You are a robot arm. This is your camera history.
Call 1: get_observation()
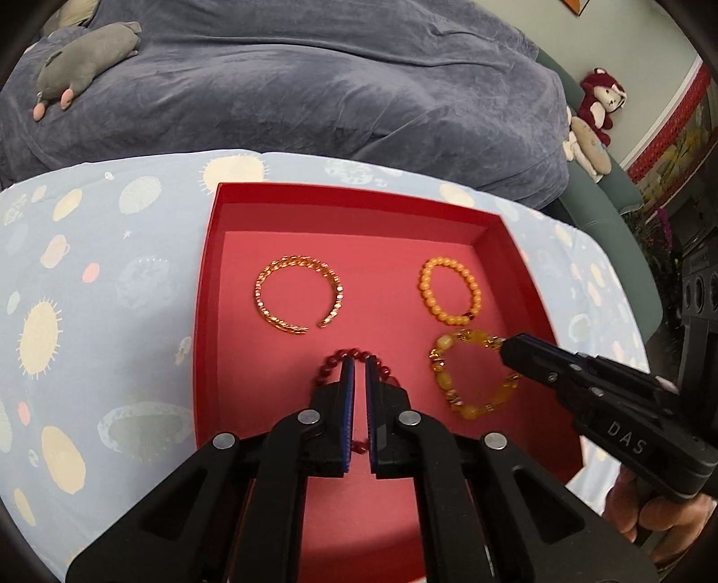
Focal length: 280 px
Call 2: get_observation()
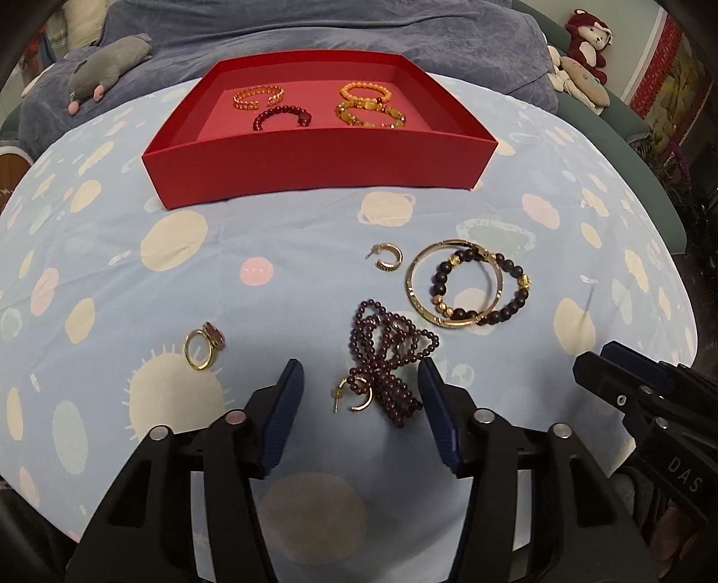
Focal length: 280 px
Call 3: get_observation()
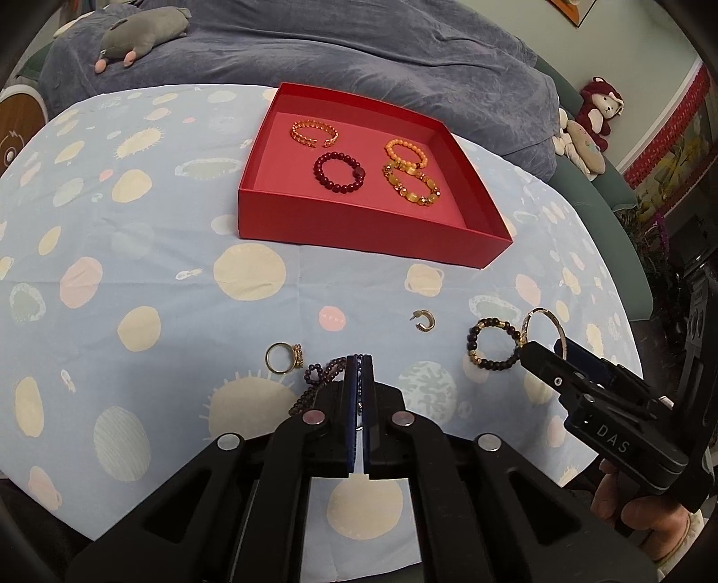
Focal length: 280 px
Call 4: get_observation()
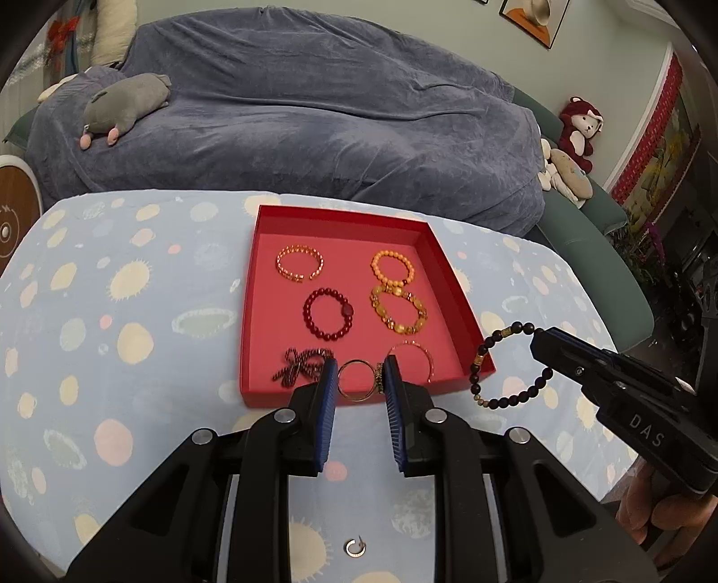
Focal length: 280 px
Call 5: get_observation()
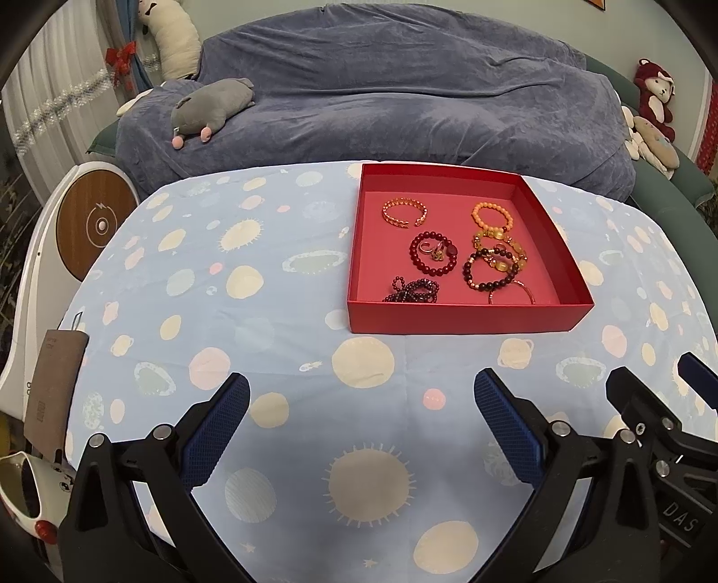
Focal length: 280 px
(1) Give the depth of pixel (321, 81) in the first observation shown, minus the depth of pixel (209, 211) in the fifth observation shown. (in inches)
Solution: 5 inches
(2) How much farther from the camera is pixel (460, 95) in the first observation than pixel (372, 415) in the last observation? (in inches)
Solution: 20 inches
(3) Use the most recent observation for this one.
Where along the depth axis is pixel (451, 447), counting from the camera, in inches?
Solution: 7 inches
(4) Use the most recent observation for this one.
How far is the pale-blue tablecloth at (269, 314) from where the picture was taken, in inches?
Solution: 11 inches
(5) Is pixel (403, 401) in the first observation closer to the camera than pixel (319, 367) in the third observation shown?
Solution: yes
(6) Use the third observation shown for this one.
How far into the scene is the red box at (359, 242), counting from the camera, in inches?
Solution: 9 inches
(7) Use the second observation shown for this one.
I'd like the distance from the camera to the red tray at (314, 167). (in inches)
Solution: 6 inches
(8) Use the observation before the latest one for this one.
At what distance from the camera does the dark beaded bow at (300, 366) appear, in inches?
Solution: 10 inches
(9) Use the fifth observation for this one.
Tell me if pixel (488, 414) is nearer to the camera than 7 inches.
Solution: yes
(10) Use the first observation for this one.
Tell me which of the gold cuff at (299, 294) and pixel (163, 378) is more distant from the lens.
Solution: the gold cuff at (299, 294)
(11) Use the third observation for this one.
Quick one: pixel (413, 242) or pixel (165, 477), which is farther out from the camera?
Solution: pixel (413, 242)
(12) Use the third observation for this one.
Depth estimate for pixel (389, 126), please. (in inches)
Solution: 14 inches
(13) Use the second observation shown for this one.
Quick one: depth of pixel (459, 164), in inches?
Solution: 7 inches
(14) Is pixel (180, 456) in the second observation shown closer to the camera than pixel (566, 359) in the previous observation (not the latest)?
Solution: yes
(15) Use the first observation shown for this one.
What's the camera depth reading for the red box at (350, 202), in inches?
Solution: 8 inches
